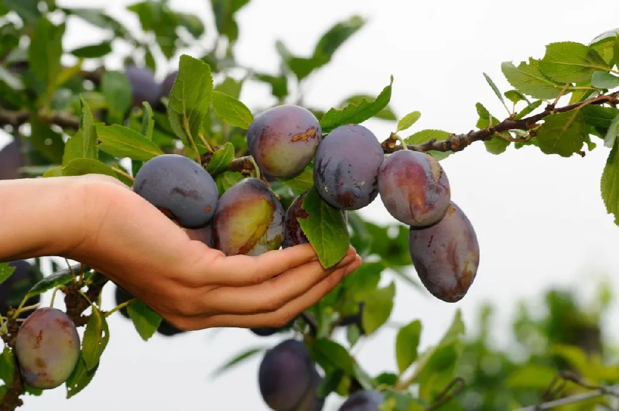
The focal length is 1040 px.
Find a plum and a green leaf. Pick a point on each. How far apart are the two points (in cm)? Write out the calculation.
Plum: at (445, 254), depth ≈ 59.5 cm
Green leaf: at (190, 98), depth ≈ 62.0 cm
Offset in the image plane ≈ 17.6 cm
Depth offset = 62.0 − 59.5 = 2.5 cm
Straight-line distance = √(offset in the image plane² + depth offset²) = √(17.6² + 2.5²) = 17.8 cm
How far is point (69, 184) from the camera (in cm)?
57.2
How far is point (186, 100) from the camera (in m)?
0.621
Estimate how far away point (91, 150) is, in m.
0.644
